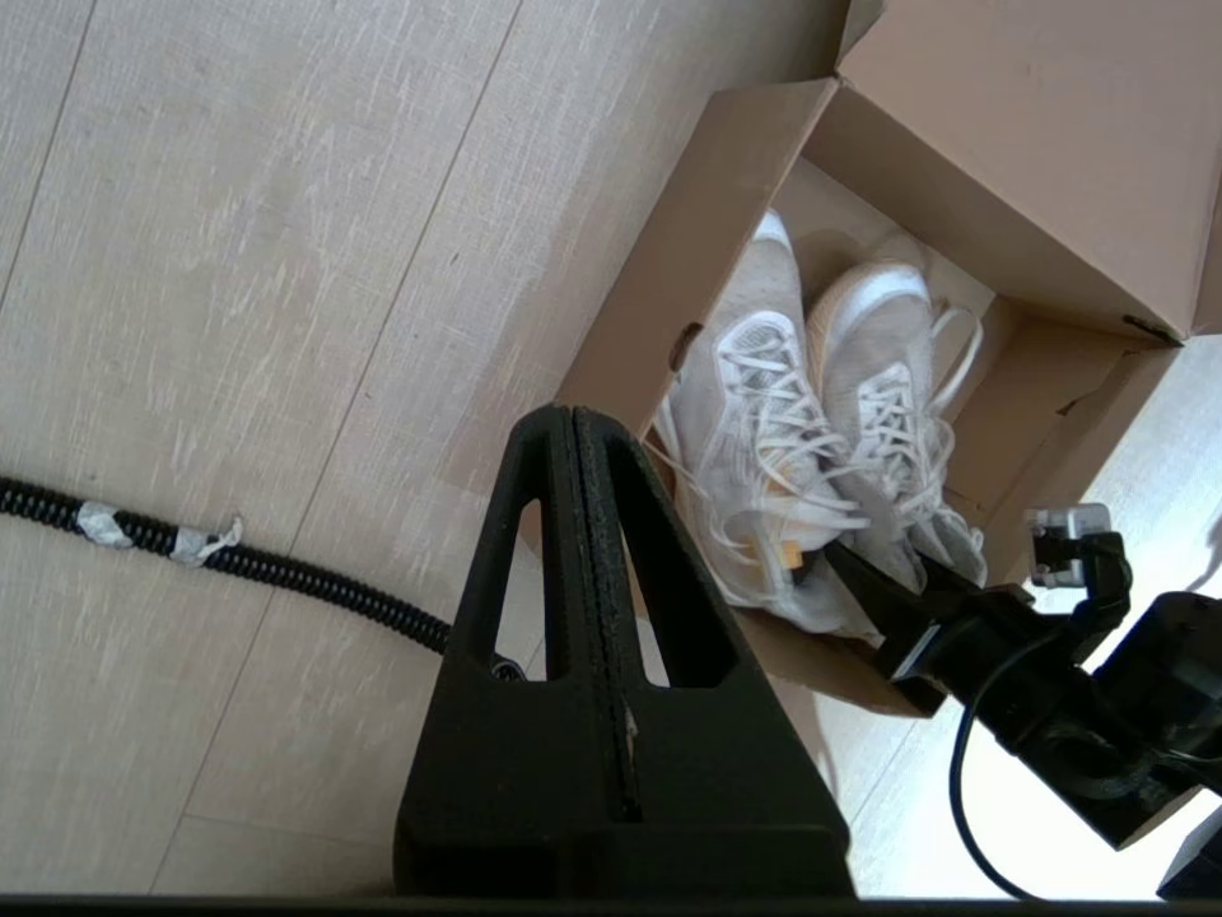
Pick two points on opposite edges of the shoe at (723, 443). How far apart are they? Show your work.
Actual span ≈ 10.2 cm
Edge pixels: (668, 458), (824, 416)
Span in pixels = sqrt((824 - 668)^2 + (458 - 416)^2) = 162 px
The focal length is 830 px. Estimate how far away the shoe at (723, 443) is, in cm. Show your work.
Distance from the camera = focal length * actual span / span in pixels = 830 * 10.2 / 162 = 52.3 cm
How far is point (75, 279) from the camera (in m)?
0.48
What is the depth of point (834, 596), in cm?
53.5
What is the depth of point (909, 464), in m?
0.55
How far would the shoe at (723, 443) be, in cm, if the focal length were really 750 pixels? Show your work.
Distance from the camera = focal length * actual span / span in pixels = 750 * 10.2 / 162 = 47.2 cm
